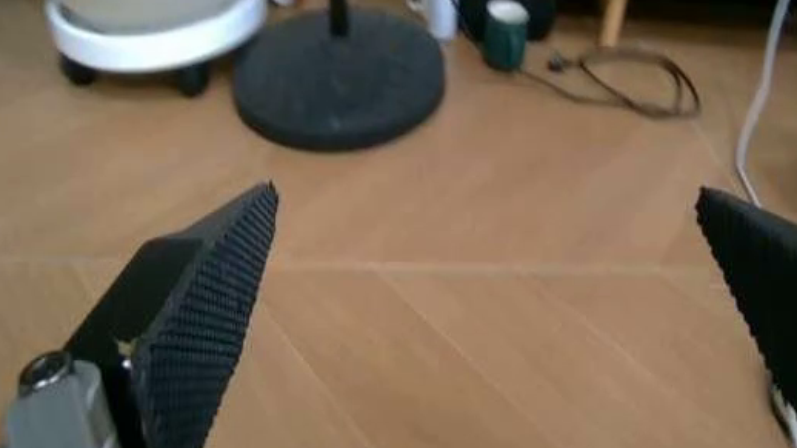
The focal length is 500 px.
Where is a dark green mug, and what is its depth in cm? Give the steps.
Location: (505, 37)
Edge pixels: (485, 32), (527, 36)
Span in the image = sqrt((527 - 485)^2 + (36 - 32)^2) = 42 px
True span ≈ 8.6 cm
Distance = focal length * true span / span in the image = 500 * 8.6 / 42 = 102.4 cm
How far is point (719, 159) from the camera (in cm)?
90.5
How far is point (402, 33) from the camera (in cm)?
104.8
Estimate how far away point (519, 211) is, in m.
0.786
